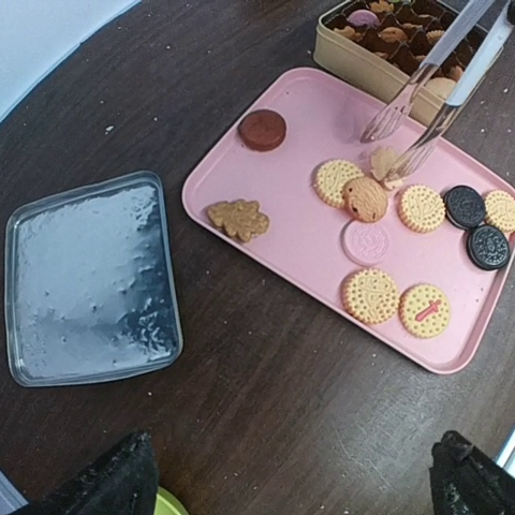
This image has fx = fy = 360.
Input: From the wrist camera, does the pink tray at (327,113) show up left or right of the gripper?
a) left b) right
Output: b
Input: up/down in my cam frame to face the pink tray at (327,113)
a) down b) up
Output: b
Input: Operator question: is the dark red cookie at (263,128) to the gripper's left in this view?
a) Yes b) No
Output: a
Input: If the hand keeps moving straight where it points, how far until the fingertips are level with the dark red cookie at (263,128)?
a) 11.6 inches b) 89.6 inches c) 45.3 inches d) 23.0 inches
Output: a
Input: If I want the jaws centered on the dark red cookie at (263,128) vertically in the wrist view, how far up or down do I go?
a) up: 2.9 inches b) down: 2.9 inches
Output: a
